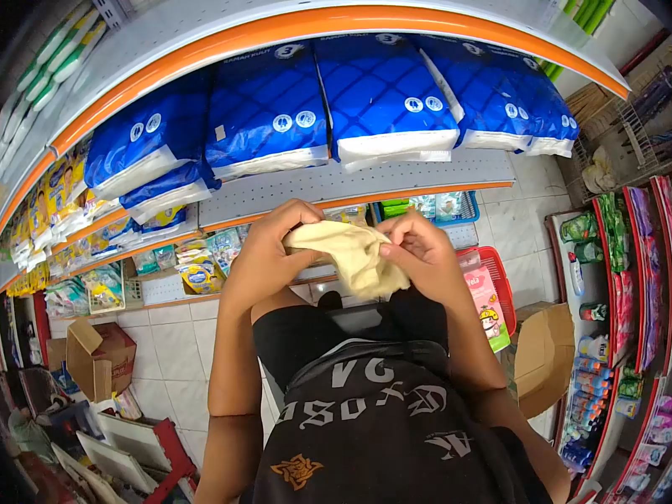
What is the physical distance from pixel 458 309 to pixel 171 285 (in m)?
1.038

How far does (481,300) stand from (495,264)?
0.220 metres

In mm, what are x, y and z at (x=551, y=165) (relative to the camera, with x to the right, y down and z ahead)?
(1384, -571, 1157)

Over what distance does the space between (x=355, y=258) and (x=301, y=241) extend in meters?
0.061

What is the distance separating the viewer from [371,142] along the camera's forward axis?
0.916 ft

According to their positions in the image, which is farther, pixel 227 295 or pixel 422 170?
pixel 422 170

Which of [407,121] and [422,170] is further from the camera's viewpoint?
[422,170]

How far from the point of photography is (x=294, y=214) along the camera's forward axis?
0.859ft

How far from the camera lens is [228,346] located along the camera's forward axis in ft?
0.923

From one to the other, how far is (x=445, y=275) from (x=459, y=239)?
72.8 centimetres

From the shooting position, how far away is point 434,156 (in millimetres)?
315

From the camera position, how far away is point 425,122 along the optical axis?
28.0 cm

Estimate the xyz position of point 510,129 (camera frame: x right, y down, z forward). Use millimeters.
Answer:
(261, -188, 291)

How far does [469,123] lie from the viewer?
272 mm

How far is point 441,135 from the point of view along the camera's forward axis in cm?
28.1

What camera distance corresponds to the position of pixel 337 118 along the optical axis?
27.7 centimetres

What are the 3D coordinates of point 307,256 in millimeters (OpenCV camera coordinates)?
(-31, 5, 278)

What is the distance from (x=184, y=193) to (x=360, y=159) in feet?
0.802

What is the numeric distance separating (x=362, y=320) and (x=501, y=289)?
2.221 ft

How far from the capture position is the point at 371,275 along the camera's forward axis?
11.70 inches
